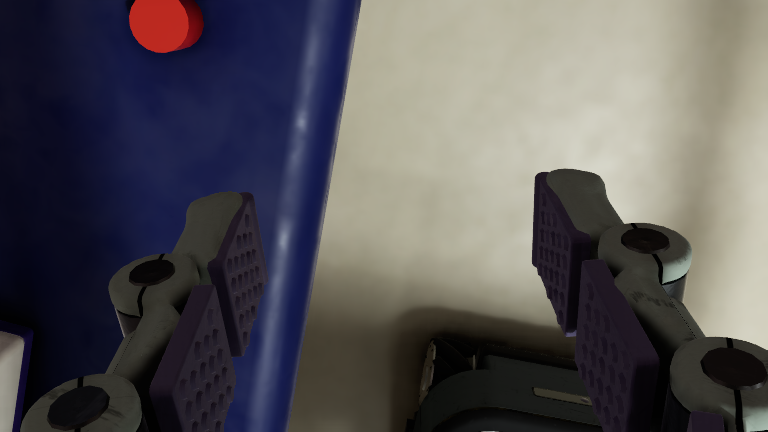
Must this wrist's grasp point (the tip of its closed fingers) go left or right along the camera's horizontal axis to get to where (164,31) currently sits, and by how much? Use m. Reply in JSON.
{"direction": "left", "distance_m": 0.109}

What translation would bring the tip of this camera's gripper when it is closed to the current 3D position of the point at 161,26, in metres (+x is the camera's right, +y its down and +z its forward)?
(-0.110, -0.102, 0.202)

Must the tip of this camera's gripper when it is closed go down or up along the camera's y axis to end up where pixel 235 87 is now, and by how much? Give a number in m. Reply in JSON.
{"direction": "up", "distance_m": 0.078}

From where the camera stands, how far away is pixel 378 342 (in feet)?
3.615

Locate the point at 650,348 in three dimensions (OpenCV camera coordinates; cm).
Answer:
(3.7, 1.8, 9.7)

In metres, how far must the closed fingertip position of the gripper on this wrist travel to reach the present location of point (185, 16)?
0.247

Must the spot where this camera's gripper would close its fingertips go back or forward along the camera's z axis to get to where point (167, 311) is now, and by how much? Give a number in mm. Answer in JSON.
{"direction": "back", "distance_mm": 27}

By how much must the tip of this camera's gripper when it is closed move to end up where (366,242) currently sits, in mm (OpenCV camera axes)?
(-29, 30, 915)

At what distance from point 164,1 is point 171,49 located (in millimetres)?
22

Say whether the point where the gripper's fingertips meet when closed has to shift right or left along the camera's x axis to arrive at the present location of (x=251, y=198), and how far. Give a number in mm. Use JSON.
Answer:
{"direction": "left", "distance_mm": 30}

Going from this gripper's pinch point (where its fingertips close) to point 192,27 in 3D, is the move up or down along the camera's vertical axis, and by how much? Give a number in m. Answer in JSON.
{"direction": "up", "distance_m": 0.103}

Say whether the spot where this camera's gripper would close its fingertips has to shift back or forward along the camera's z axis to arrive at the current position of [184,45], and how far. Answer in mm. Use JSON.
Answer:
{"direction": "forward", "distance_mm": 214}

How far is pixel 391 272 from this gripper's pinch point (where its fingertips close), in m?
0.931

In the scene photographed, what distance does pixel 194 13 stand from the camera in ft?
1.155

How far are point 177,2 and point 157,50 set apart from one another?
0.025m

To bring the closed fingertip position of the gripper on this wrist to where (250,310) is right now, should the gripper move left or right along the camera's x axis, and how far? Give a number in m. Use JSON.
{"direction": "left", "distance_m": 0.029}

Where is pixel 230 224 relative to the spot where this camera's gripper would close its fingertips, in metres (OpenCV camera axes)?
(-0.033, -0.008, -0.003)

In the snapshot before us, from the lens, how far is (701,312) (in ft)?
3.504

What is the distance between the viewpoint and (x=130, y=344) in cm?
10.8

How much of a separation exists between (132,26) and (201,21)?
0.036 m
